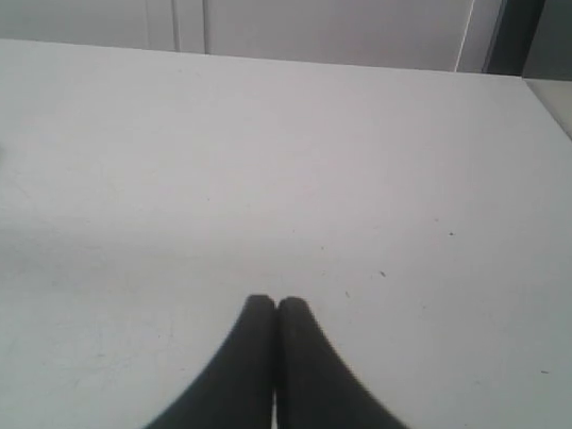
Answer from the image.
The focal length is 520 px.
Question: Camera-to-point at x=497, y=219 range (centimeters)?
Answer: 43.1 centimeters

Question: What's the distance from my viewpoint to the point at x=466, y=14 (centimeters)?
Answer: 101.1 centimeters

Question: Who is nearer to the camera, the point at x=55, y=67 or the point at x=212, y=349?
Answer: the point at x=212, y=349

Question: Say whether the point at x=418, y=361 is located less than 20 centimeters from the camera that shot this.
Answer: no

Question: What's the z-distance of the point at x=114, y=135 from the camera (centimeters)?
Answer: 52.0 centimeters

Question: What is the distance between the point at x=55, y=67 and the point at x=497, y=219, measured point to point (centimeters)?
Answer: 55.0 centimeters

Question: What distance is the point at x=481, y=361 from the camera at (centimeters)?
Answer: 31.8 centimeters

